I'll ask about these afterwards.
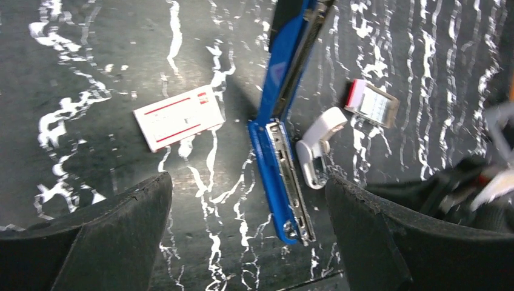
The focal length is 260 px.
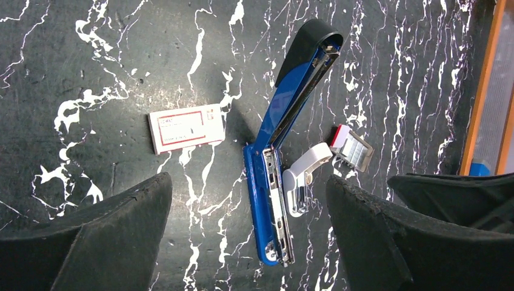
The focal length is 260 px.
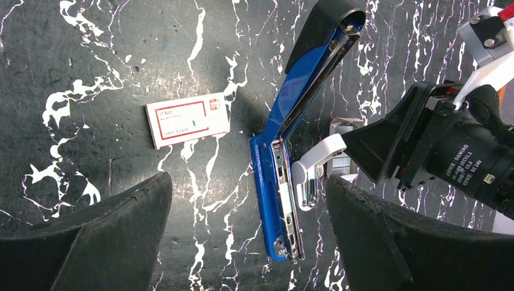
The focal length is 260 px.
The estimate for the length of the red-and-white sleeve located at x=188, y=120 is 2.7 in.
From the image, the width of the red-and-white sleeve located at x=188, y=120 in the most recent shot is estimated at 1.4 in.
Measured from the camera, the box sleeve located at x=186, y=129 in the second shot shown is 9.9 in away.
